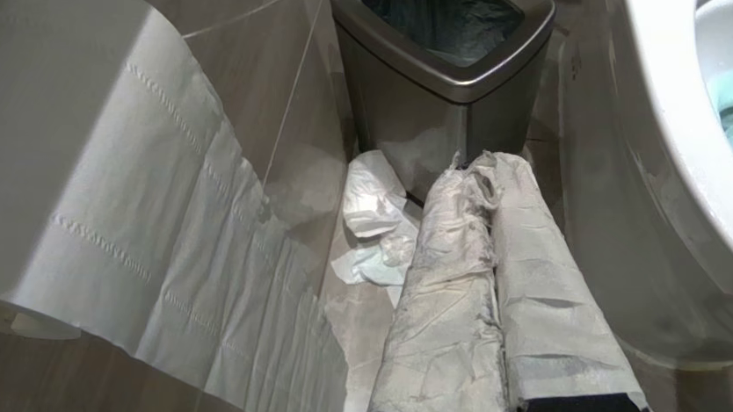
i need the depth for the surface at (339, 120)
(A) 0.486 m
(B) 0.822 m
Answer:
B
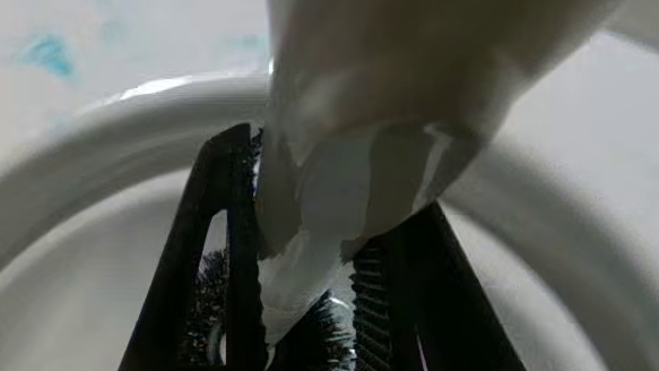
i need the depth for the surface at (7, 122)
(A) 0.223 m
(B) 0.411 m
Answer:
A
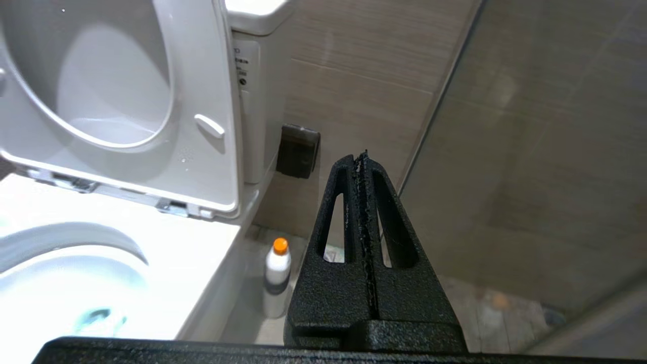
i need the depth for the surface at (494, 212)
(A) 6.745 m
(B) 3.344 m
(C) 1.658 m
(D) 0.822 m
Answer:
D
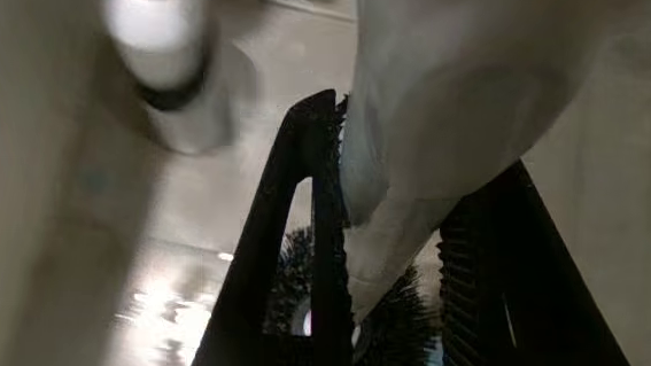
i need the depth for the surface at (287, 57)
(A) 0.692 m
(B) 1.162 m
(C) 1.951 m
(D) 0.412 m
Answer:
A
